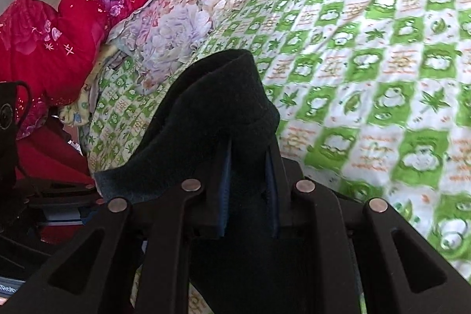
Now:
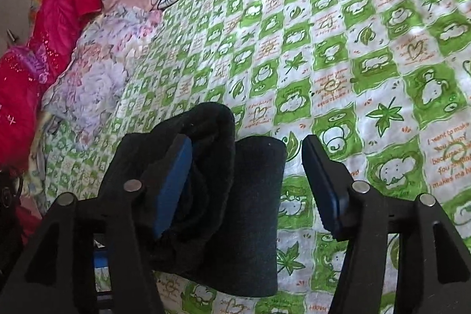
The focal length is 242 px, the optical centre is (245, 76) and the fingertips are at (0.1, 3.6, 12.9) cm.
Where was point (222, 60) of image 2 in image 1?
[337, 54]
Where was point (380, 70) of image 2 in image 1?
out of view
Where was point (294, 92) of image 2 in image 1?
[426, 144]
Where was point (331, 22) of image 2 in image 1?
out of view
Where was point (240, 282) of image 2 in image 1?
out of view
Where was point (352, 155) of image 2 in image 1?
[460, 260]
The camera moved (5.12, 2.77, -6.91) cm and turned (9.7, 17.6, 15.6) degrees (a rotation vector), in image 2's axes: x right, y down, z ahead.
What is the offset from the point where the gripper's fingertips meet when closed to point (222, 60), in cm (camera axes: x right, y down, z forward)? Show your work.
Match in image 1: (337, 54)
Lens distortion: too large to triangulate
Depth: about 35.5 cm
Right of the camera = (x - centre x) * depth / focal length = (222 - 245) * 35.5 / 242 = -3.4 cm
Down from the camera = (y - centre y) * depth / focal length = (60 - 76) * 35.5 / 242 = -2.3 cm
From the fingertips = (right, down, depth) - fingertips = (-3.4, -2.3, 35.5) - (0.1, 3.6, 12.9) = (-3.5, -5.9, 22.6) cm
Between the fingers? no
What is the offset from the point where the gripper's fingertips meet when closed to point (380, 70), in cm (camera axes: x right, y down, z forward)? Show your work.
Match in image 1: out of view, so can't triangulate
Depth: about 17.5 cm
Right of the camera: about 11.0 cm
Down from the camera: about -0.5 cm
From the fingertips = (right, down, depth) - fingertips = (11.0, -0.5, 17.5) - (0.1, 3.6, 12.9) = (10.9, -4.1, 4.6) cm
Between the fingers? no
